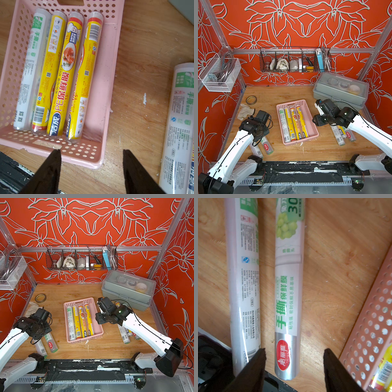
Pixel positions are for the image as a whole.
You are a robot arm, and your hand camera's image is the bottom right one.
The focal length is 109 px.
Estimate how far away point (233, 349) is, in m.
0.178
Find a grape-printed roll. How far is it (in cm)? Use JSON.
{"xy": [287, 299], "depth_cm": 17.1}
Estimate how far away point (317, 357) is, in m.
0.240
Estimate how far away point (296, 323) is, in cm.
18.0
